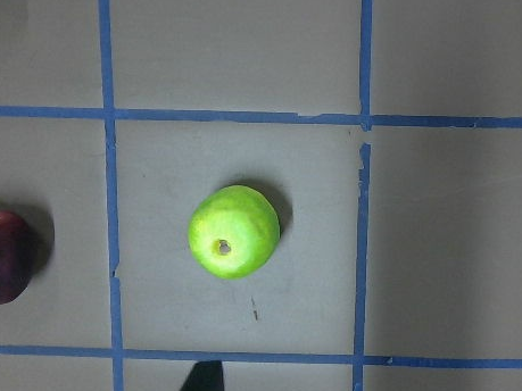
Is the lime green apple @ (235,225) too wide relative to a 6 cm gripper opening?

Yes

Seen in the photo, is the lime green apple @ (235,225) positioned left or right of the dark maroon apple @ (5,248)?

right

